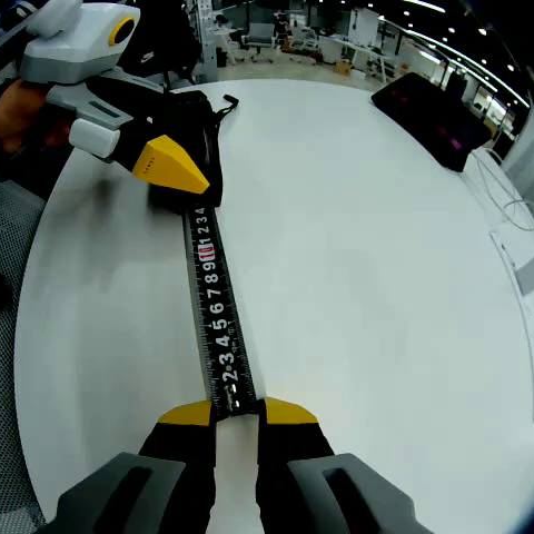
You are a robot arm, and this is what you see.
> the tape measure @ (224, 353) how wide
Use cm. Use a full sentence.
Width-wise, the tape measure @ (224, 353) comes in at 2.2 centimeters.
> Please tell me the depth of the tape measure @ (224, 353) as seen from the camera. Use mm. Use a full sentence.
Measured from the camera, the tape measure @ (224, 353) is 116 millimeters away.
